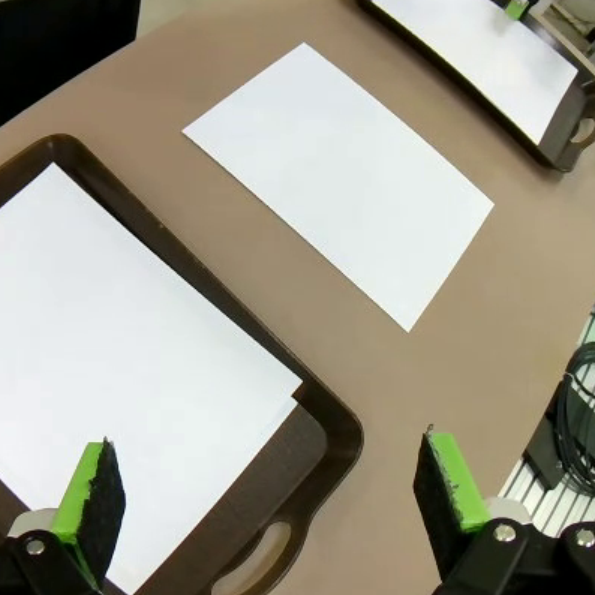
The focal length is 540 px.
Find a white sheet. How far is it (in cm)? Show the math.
Position in the image: (310, 143)
Opposite edges: (245, 84), (452, 268)
Span in the image = sqrt((452 - 245)**2 + (268 - 84)**2) = 277 px
Real span ~ 29.6 cm
Distance = focal length * real span / span in the image = 540 * 29.6 / 277 = 57.7 cm
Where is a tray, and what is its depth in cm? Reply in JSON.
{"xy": [301, 465], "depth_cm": 43.0}
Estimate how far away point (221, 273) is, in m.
0.479
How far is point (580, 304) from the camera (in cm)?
57.3
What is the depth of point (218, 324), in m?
0.454
